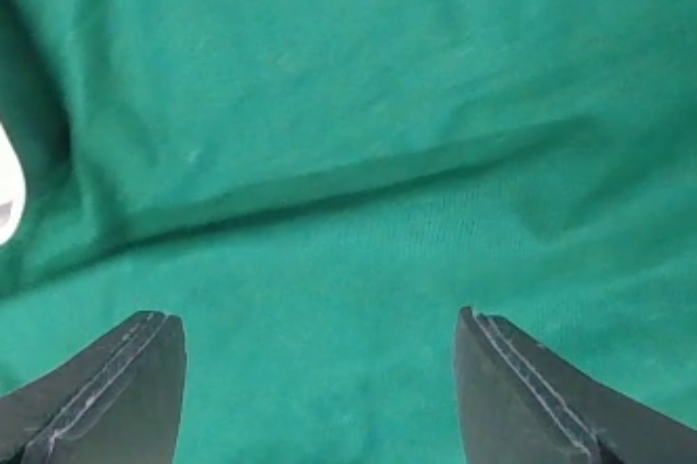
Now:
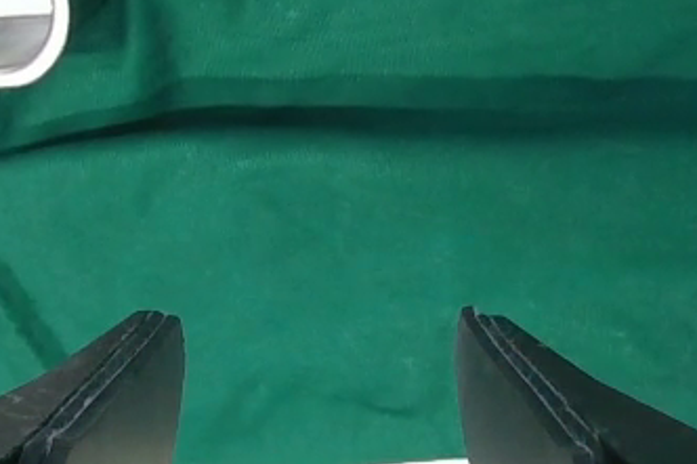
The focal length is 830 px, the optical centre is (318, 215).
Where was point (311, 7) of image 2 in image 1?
[203, 145]
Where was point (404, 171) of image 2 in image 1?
[279, 251]
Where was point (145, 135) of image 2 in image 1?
[101, 260]
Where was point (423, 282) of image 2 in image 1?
[340, 346]
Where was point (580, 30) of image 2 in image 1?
[384, 122]
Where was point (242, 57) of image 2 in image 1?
[167, 192]
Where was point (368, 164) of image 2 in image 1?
[253, 250]
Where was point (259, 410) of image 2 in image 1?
out of view
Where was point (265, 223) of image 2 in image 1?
[205, 316]
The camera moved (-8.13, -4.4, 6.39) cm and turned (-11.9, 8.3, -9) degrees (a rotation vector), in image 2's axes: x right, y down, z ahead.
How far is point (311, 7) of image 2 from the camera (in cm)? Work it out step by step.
In image 1: (203, 145)
Lens distortion: small
Without the rotation = (203, 145) rotated by (11.9, -8.3, 9) degrees = (97, -68)
Shift in x = 97 − 311 = -214 px
Pixels from centre = 97 − 318 = -221 px
Depth = (focal length × move right − pixels from centre × move ahead) / shift = (830 × (-8.13) − (-221) × 6.39) / (-214) = (-6747.9 − (-1412.19)) / (-214) = -5335.71 / (-214) = 24.9 cm
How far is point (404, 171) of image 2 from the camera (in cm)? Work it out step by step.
In image 1: (279, 251)
Lens distortion: small
Without the rotation = (279, 251) rotated by (11.9, -8.3, 9) degrees = (164, 60)
Shift in x = 164 − 404 = -240 px
Pixels from centre = 164 − 318 = -154 px
Depth = (focal length × move right − pixels from centre × move ahead) / shift = (830 × (-8.13) − (-154) × 6.39) / (-240) = (-6747.9 − (-984.06)) / (-240) = -5763.84 / (-240) = 24.0 cm
